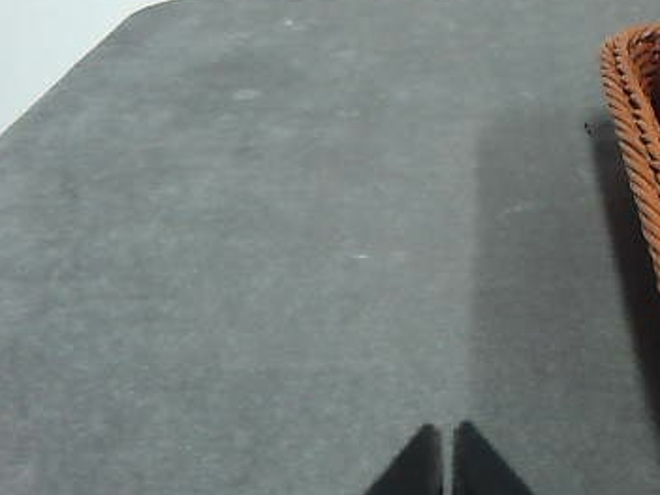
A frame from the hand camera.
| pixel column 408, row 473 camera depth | 0.105m |
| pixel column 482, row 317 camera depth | 0.332m |
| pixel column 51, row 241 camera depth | 0.417m |
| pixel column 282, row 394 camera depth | 0.310m |
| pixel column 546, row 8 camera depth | 0.642m |
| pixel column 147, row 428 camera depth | 0.305m |
